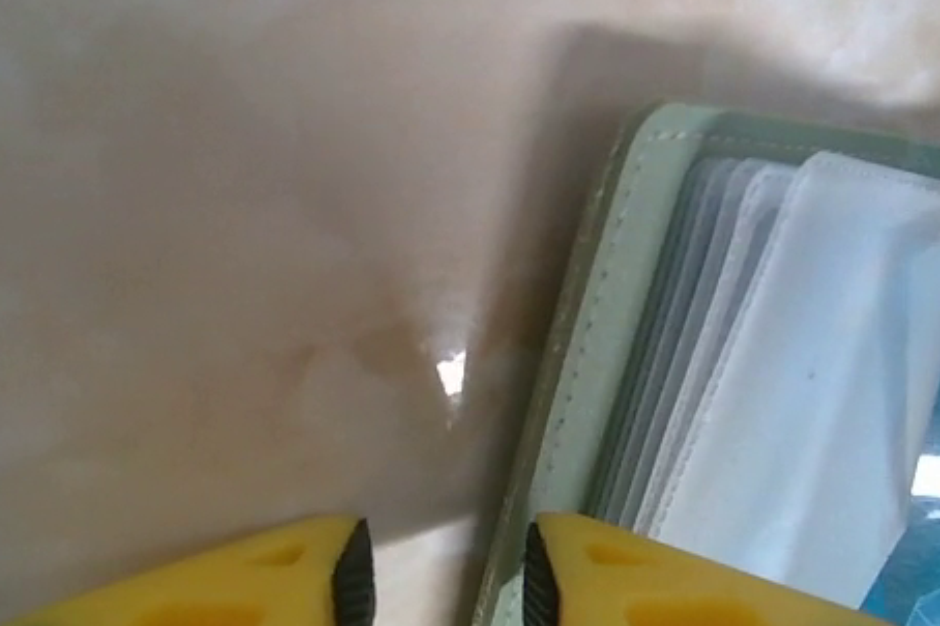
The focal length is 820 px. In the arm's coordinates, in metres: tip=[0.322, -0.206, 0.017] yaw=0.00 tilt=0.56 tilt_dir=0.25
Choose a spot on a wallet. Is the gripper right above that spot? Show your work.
Wallet: pixel (758, 307)
Spot straight below the gripper: (429, 530)
Error right in the image ≈ 0.037 m
Error up in the image ≈ 0.026 m
Image right, in the arm's axes = (cos(yaw), sin(yaw)) = (cos(0.00), sin(0.00)) = (1.000, 0.000)
Image up, in the arm's axes = (-sin(yaw), cos(yaw)) = (0.000, 1.000)
Move = error right × image right + error up × image up = 0.037 × (1.000, 0.000) + 0.026 × (0.000, 1.000) = (0.037, 0.026) m
Target = tip + move = (0.322, -0.206) + (0.037, 0.026) = (0.359, -0.180) m
Distance to move = √(0.037² + 0.026²) = 0.045 m
Lined up (within 0.02 m)? 0.045 ≥ 0.02, so no
